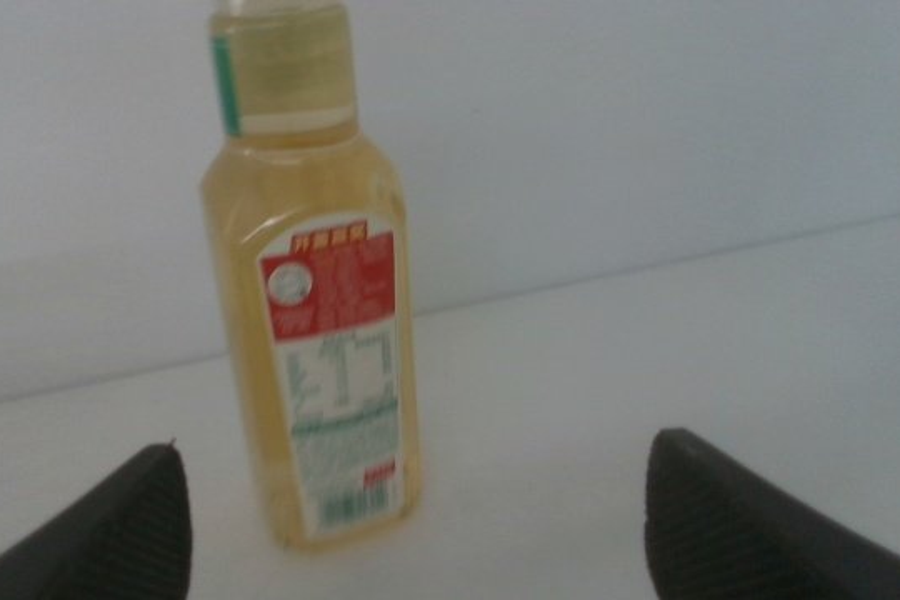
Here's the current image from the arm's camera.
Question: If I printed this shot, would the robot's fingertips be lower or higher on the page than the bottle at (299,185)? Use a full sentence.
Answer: The robot's fingertips are lower in the shot.

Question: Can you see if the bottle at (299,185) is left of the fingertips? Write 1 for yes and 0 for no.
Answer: 1

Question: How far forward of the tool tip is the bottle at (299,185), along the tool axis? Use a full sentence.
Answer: Along the tool axis, the bottle at (299,185) sits beyond the tool tip by 107 millimeters.

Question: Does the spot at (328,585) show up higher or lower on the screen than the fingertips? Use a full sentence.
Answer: The spot at (328,585) is lower in the shot.

